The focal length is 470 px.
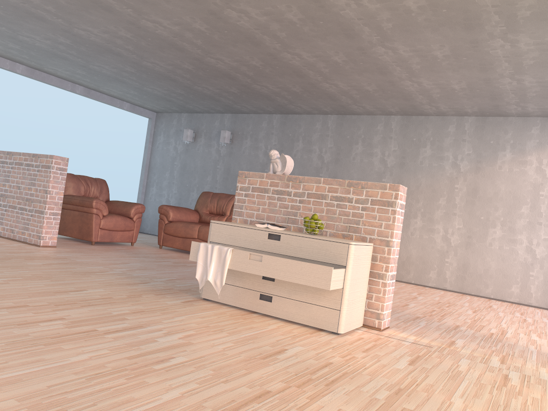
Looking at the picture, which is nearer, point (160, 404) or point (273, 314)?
point (160, 404)

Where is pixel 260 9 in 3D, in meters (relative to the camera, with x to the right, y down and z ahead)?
(-0.12, -1.70, 4.13)

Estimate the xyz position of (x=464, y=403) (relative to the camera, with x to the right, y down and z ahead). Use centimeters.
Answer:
(85, 88, 211)

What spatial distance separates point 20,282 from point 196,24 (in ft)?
9.37

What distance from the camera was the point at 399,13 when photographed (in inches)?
151

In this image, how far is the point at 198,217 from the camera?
7.51 metres

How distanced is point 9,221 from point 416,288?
5.25 metres

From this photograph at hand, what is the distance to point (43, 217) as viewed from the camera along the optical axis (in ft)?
17.7

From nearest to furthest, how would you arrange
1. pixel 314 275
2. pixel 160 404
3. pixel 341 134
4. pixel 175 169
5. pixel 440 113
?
pixel 160 404 < pixel 314 275 < pixel 440 113 < pixel 341 134 < pixel 175 169

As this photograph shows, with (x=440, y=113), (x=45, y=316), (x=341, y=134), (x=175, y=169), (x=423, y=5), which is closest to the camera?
(x=45, y=316)

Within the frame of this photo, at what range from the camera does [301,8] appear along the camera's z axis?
13.1ft

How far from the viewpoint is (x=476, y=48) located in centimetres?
432

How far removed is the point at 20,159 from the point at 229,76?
2.78m

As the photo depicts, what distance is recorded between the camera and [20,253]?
4682 millimetres

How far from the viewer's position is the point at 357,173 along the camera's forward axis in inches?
293

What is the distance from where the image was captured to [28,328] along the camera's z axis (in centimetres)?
233

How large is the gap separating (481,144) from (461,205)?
885mm

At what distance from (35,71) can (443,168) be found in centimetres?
638

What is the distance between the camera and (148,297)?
136 inches

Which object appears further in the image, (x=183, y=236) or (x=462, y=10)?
(x=183, y=236)

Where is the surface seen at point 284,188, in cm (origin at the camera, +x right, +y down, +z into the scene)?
(9, -14, 387)

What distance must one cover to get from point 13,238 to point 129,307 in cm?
338

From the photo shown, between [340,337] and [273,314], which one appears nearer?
[340,337]
